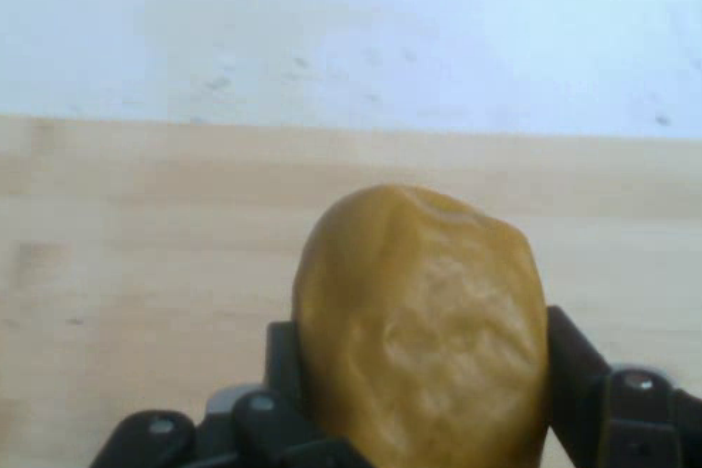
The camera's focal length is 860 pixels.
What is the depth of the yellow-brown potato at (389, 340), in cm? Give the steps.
Actual span ≈ 4.5 cm
Edge pixels: (300, 343), (546, 335)
Apparent span = √((546 - 300)² + (343 - 335)²) = 246 px
Depth = focal length × actual span / apparent span = 860 × 4.5 / 246 = 15.7 cm
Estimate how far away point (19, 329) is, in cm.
37.6
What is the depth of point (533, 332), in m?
0.157
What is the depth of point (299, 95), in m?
0.455
